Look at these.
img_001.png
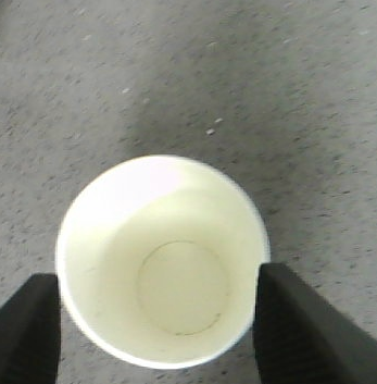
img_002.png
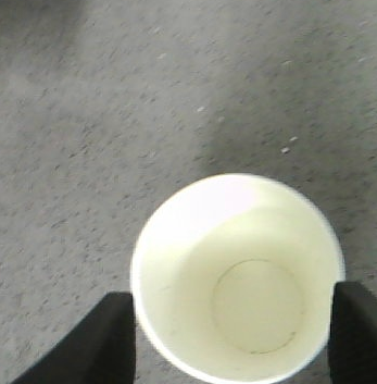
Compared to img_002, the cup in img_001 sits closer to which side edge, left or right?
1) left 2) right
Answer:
1) left
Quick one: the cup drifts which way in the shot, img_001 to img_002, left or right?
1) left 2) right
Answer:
2) right
